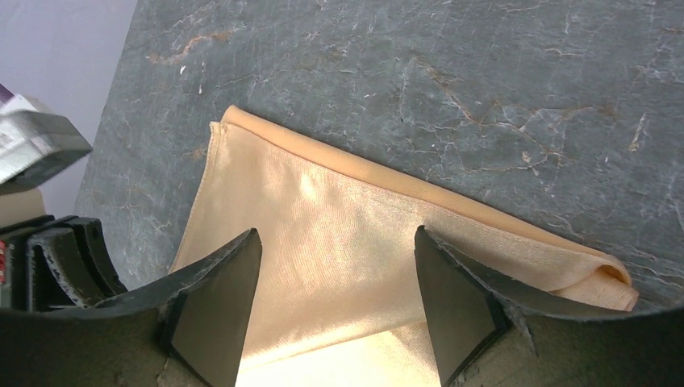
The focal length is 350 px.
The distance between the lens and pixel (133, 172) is 37.5 centimetres.
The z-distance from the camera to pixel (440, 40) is 16.3 centimetres.
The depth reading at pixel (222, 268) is 9.9 centimetres.
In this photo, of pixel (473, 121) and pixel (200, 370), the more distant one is pixel (473, 121).
